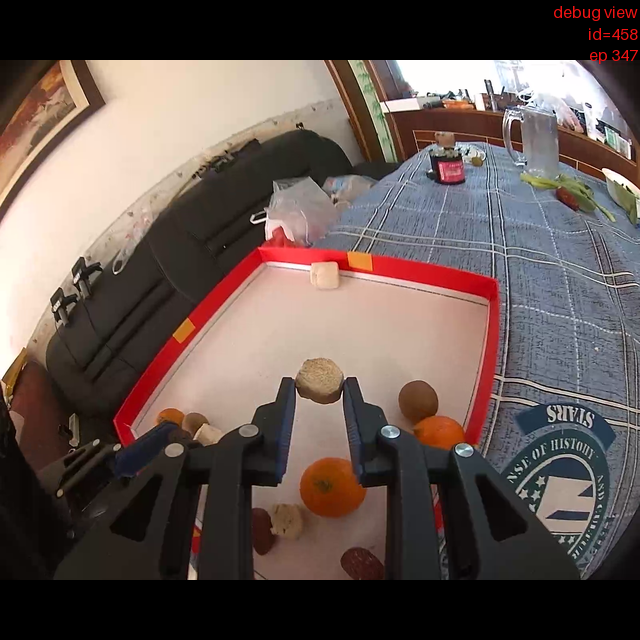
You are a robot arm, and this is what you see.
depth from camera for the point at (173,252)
It's roughly 79.4cm from the lens.
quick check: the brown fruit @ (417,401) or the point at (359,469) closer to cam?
The point at (359,469) is nearer the lens.
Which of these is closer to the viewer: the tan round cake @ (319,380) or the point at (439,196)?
The tan round cake @ (319,380), I think.
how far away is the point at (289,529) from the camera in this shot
Approximately 9.8cm.
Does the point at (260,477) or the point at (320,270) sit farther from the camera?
The point at (320,270) is more distant.
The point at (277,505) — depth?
I'd estimate 10.9cm.
